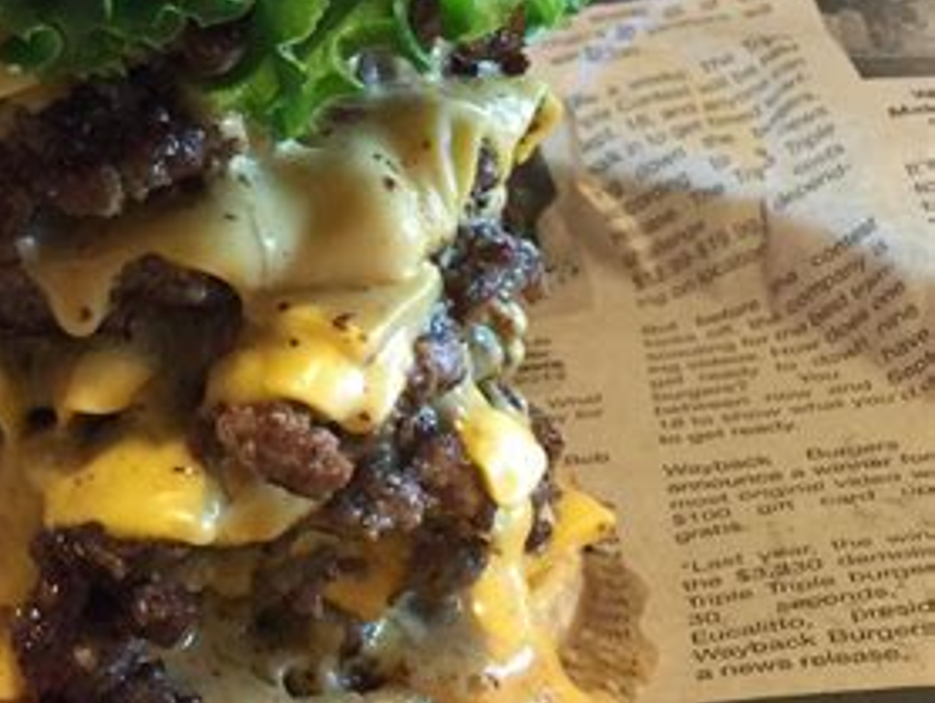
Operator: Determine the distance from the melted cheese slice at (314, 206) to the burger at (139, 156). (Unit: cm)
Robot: 2.9 cm
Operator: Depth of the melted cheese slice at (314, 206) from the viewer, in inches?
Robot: 18.3 in
